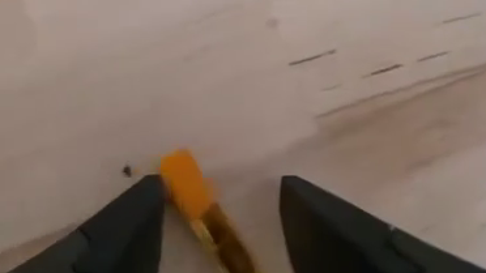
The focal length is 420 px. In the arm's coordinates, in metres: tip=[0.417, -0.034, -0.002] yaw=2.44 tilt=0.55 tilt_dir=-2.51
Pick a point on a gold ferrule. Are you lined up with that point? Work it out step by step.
Gold ferrule: pixel (208, 224)
Going straight down, the gripper lands at: (224, 198)
Error right in the picture ~ -0.004 m
Error up in the picture ~ -0.006 m
Picture right, in the arm's axes = (cos(yaw), sin(yaw)) = (cos(2.44), sin(2.44)) = (-0.764, 0.645)
Picture up, in the arm's axes = (-sin(yaw), cos(yaw)) = (-0.645, -0.764)
Move = error right * picture right + error up * picture up = -0.004 * (-0.764, 0.645) + (-0.006) * (-0.645, -0.764) = (0.007, 0.002) m
New position = tip + move = (0.417, -0.034) + (0.007, 0.002) = (0.424, -0.032) m
Distance to move = sqrt(0.007**2 + 0.002**2) = 0.007 m
Lined up (within 0.02 m)? 0.007 < 0.02, so yes
